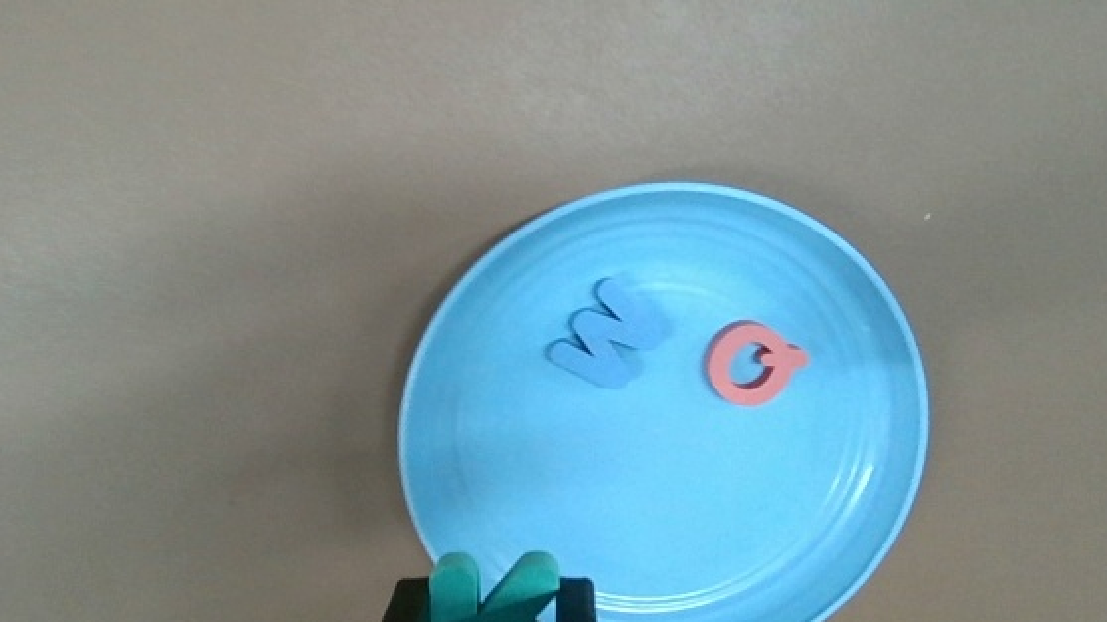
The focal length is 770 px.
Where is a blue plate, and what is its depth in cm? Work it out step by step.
Pixel: (724, 503)
Opposite edges: (449, 296), (897, 534)
Apparent span = sqrt((897 - 449)**2 + (534 - 296)**2) = 507 px
Actual span ~ 19.4 cm
Distance = focal length * actual span / apparent span = 770 * 19.4 / 507 = 29.5 cm
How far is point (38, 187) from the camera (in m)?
0.282
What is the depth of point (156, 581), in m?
0.322
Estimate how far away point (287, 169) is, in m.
0.283
